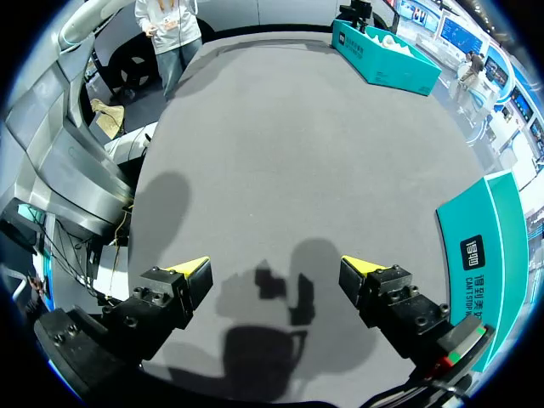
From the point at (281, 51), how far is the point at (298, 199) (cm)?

60.4 centimeters

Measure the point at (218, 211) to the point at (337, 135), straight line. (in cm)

26.4 centimeters

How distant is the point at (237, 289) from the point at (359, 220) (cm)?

21.1 centimeters

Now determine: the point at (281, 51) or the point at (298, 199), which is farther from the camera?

the point at (281, 51)

